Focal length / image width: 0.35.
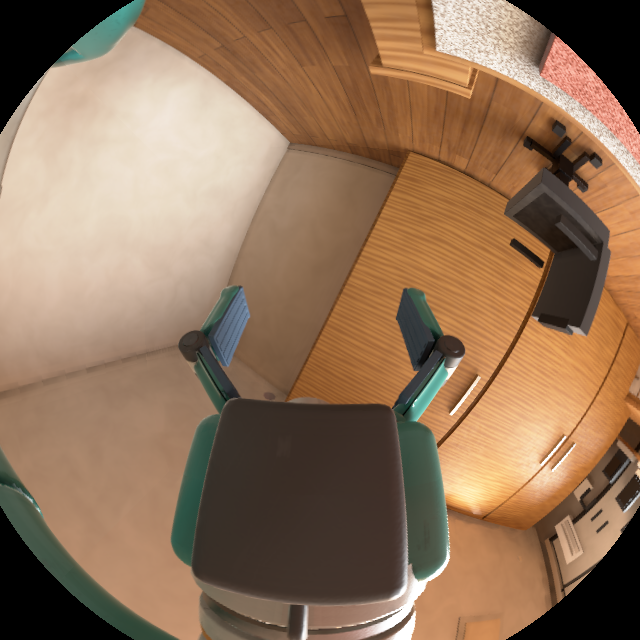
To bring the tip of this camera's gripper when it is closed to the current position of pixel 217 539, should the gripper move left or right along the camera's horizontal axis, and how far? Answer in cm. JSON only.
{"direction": "left", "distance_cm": 1.6}

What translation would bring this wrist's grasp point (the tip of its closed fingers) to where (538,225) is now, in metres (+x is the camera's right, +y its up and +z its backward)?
(1.088, 0.459, -0.517)

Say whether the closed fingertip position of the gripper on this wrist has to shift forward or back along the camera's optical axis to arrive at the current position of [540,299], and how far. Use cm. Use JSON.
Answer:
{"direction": "forward", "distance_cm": 64.2}

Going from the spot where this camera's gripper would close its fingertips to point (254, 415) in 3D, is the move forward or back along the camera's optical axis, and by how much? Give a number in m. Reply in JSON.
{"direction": "back", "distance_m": 0.102}

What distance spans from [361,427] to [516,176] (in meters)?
1.919

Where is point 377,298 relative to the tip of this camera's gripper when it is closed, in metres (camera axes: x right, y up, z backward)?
(0.449, 0.157, -1.567)

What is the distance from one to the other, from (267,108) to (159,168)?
1224 millimetres

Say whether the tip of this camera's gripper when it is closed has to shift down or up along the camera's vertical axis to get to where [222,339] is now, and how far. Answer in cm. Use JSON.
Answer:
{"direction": "down", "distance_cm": 2.2}

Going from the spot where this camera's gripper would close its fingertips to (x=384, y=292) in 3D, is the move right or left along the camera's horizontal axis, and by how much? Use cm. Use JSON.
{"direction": "right", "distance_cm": 50.0}

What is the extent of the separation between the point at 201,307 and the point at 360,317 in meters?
2.083

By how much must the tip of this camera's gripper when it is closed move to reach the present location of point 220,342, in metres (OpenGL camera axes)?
(-0.051, -0.023, 0.033)

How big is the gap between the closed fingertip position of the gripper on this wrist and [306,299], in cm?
234.7

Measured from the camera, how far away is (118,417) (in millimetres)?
1226

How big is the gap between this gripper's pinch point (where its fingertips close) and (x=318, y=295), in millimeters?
2288

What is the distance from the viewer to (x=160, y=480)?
1032mm

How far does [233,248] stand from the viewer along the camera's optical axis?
2.627 meters

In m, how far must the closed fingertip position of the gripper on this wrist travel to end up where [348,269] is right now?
2.195

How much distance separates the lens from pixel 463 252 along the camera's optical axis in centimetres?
140.0

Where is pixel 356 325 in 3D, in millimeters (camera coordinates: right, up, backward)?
(296, -45, -1793)

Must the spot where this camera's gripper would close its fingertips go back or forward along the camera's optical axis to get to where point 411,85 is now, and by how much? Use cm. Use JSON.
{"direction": "forward", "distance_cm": 55.5}
